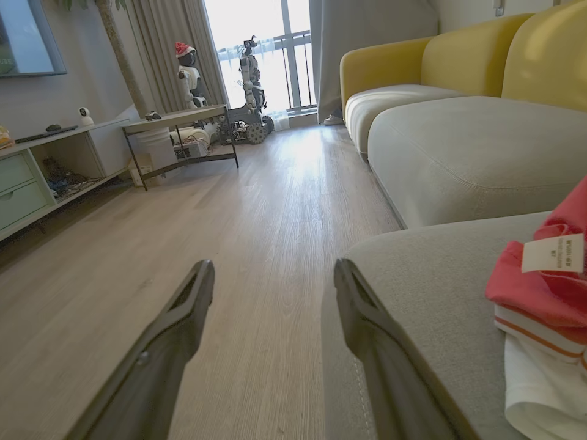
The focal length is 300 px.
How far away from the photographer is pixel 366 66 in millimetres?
2498

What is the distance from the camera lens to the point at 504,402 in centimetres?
20.8

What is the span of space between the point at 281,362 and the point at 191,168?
7.094 feet

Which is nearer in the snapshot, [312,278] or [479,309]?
[479,309]

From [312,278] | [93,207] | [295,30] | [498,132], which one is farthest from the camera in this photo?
[295,30]

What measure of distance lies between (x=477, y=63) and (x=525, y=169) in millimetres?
1276

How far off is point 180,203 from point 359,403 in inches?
66.46

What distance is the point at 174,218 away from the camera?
5.079ft

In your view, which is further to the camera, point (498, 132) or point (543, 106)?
point (543, 106)

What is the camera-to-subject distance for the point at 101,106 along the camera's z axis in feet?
7.870

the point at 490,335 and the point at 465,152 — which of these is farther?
the point at 465,152

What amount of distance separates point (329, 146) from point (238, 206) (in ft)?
3.657

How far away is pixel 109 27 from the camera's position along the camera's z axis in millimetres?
2262

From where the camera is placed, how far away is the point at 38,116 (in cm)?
182.0

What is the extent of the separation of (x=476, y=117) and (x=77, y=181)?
7.137 ft

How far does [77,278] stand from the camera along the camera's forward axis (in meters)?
1.135

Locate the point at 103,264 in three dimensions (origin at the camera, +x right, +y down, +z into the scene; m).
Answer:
(-0.800, 0.187, 1.217)

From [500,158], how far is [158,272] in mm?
1070

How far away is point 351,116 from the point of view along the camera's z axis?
210.8cm

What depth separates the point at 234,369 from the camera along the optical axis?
674 millimetres

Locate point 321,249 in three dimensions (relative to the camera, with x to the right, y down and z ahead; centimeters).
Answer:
(9.6, 10.4, 107.2)

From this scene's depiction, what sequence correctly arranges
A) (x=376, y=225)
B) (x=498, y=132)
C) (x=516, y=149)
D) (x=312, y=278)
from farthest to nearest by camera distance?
(x=376, y=225) → (x=312, y=278) → (x=498, y=132) → (x=516, y=149)

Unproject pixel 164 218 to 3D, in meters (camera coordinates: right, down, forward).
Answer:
(-0.691, -0.008, 1.571)
